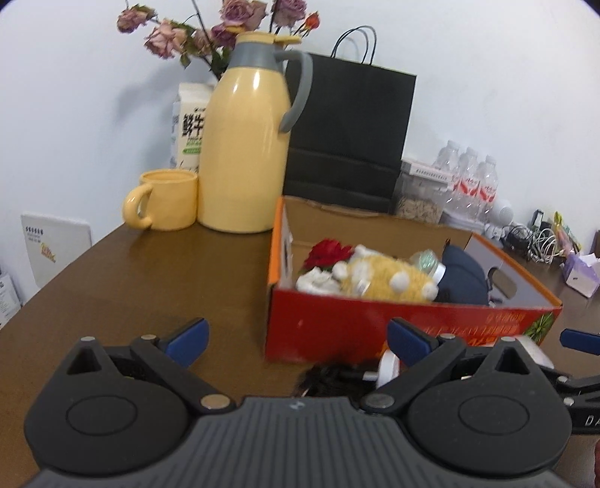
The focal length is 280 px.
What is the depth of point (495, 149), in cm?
58.0
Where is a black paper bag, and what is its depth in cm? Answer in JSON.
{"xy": [349, 135], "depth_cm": 49.2}
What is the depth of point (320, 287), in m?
0.247
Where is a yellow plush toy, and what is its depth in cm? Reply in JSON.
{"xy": [383, 280], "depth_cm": 21.3}
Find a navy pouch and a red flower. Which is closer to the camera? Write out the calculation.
Navy pouch: at (463, 280), depth ≈ 25.0 cm
Red flower: at (328, 253), depth ≈ 31.5 cm
Comparison: 25.0 < 31.5
Answer: navy pouch
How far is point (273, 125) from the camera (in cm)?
36.2
